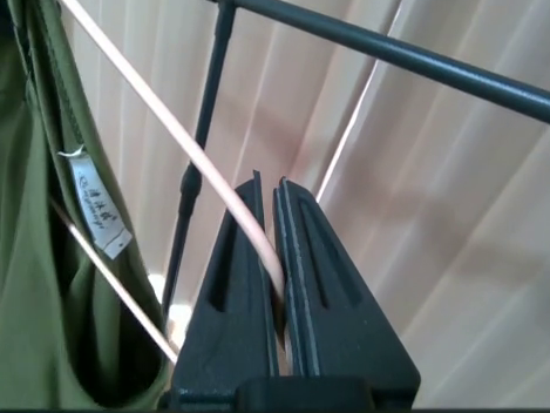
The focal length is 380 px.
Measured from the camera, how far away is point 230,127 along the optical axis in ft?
2.729

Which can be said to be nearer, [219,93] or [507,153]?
[507,153]

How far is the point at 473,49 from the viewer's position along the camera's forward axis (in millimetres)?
543

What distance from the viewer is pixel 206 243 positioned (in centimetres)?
100.3

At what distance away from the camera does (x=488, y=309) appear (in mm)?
656

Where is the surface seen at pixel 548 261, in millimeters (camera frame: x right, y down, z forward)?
(397, 80, 584)

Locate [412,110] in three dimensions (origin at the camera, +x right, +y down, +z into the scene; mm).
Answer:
(215, -150, 618)

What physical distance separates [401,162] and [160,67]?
59.8 centimetres

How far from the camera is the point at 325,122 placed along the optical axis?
2.303 ft

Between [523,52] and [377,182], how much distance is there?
0.275m

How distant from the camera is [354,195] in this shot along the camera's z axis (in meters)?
0.723

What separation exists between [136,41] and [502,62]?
775 millimetres

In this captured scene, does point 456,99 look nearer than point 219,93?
Yes

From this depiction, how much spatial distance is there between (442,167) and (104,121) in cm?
94.2

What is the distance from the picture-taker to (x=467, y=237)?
2.088 ft

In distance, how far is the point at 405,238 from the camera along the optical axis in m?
0.696

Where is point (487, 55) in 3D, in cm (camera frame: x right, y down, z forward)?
(28.6, -20.4, 53.7)

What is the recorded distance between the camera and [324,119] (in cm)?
70.1

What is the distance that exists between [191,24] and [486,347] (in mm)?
835

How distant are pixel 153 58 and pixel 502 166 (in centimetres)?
75.7
